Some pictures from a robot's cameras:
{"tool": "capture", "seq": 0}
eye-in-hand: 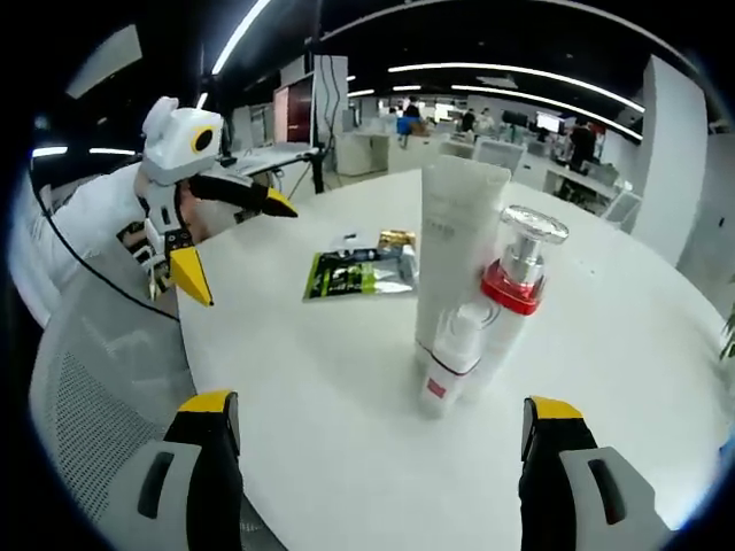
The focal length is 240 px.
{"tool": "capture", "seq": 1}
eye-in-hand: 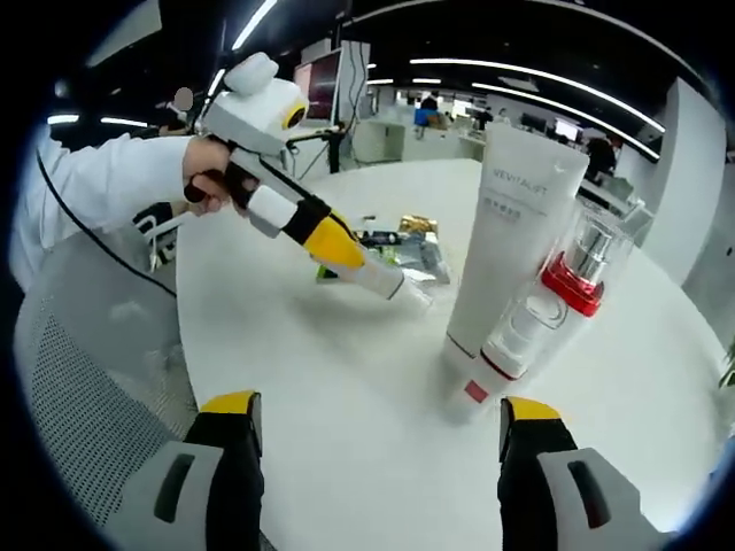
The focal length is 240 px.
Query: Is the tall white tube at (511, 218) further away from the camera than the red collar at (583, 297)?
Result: yep
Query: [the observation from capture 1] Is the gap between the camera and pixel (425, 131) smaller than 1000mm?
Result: nope
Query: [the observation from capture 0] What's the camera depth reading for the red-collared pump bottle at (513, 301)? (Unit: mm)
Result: about 119mm
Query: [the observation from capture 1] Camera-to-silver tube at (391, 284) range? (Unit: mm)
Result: about 212mm
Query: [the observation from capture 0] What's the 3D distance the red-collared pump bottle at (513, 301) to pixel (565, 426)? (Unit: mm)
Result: about 73mm
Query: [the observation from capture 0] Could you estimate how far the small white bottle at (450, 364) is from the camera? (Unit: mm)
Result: about 132mm
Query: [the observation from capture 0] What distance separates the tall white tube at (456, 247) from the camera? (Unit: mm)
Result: about 141mm
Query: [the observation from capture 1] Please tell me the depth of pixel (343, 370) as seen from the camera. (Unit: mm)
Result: about 195mm
